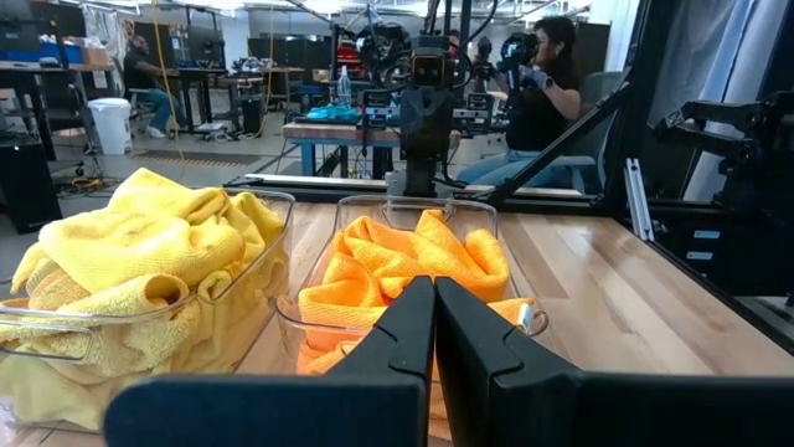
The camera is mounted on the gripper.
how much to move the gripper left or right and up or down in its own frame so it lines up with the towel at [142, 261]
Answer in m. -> left: 0.181m, down: 0.056m
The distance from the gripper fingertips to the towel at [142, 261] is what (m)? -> ~0.237m
